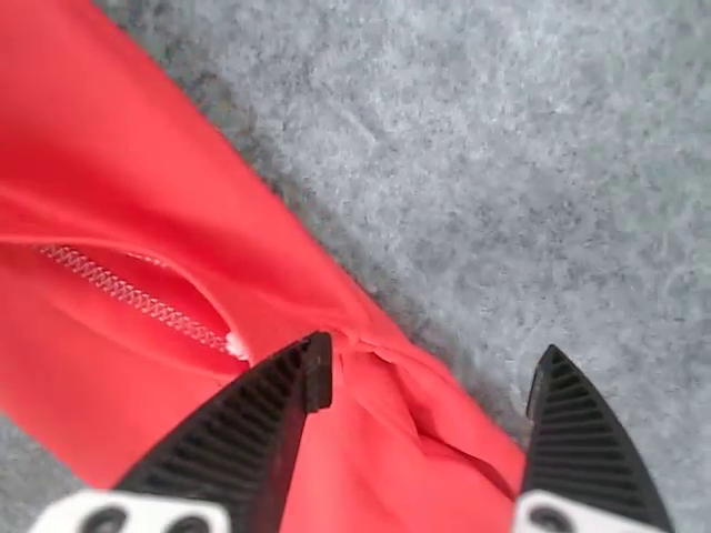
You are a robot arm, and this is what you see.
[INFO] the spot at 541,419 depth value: 9.9 centimeters
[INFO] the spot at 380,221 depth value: 16.4 centimeters
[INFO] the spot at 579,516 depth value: 7.1 centimeters
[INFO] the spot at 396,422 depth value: 18.0 centimeters
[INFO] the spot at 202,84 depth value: 14.9 centimeters
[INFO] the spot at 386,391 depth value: 17.7 centimeters
